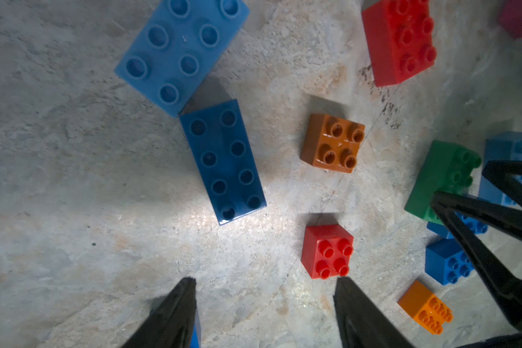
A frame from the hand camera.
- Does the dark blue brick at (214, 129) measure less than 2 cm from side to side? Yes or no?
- no
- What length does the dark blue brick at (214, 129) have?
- Around 6.2 cm long.
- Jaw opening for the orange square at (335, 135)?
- 3.7 cm, roughly.
